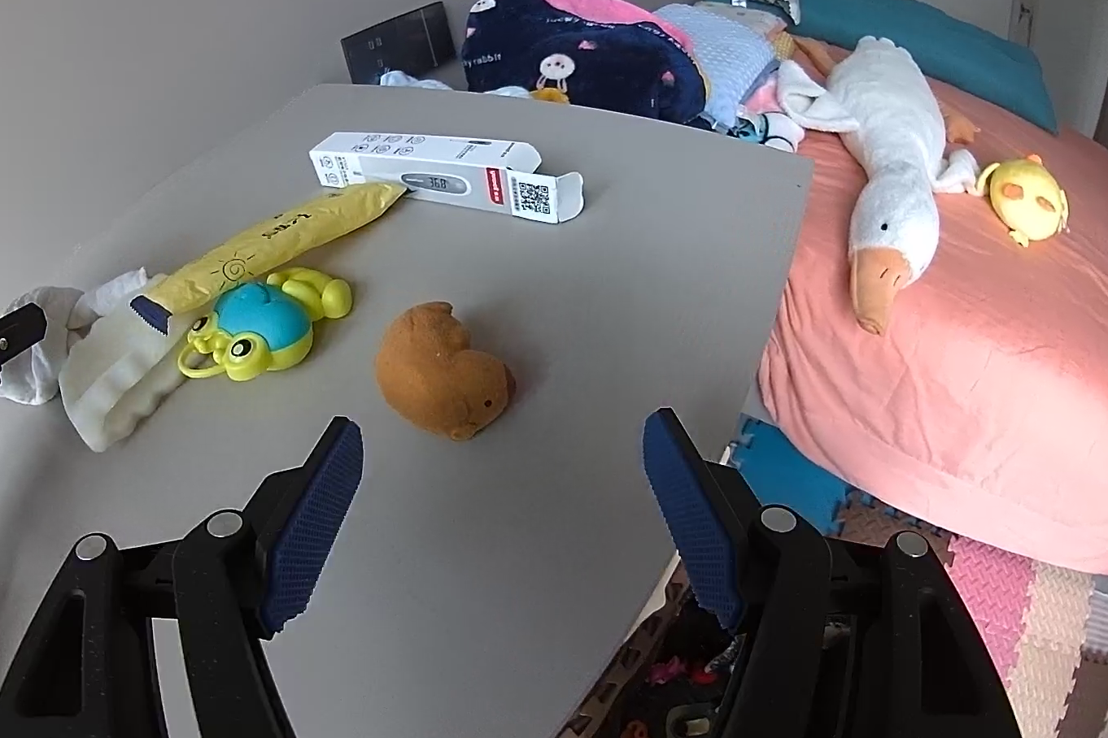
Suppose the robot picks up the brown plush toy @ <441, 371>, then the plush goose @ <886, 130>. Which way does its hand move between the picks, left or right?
Right

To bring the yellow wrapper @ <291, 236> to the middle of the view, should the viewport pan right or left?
Left

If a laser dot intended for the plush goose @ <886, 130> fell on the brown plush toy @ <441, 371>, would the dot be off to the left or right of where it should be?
Left

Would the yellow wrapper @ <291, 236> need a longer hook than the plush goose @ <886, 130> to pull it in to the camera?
No

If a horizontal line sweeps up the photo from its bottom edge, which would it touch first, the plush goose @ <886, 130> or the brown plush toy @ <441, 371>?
The brown plush toy

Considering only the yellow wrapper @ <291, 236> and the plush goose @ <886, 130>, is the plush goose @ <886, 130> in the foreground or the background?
The background

